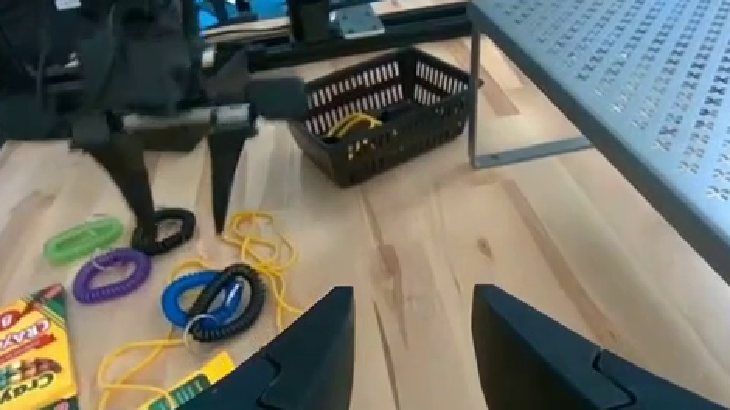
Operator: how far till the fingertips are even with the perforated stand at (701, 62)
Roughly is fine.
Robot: 16 centimeters
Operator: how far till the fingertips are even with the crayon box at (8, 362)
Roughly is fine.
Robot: 16 centimeters
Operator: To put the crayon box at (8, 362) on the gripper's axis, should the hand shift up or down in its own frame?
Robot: down
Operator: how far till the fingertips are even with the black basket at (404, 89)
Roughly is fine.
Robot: 42 centimeters
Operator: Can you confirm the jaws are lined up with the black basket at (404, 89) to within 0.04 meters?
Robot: yes
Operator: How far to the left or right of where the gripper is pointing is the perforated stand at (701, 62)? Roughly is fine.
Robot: 15 centimeters right
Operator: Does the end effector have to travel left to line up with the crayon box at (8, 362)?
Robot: yes
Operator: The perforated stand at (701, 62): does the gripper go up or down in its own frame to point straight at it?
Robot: up
